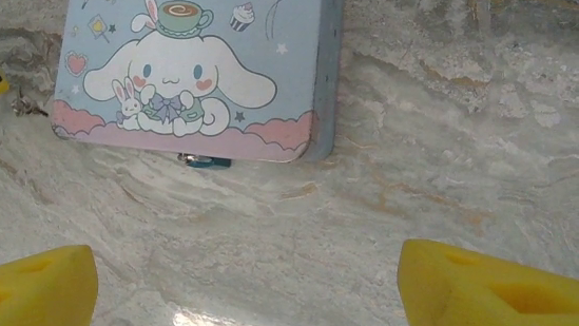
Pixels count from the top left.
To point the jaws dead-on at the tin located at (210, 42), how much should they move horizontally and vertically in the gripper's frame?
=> 1.9 centimeters left, 0.6 centimeters up
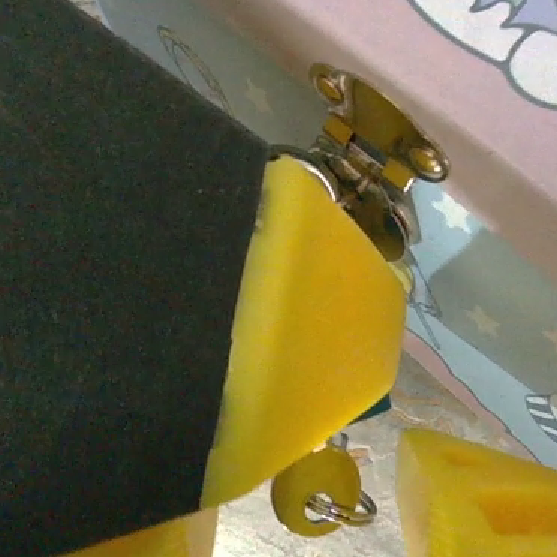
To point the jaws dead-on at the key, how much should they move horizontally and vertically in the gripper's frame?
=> 0.2 centimeters right, 0.2 centimeters down
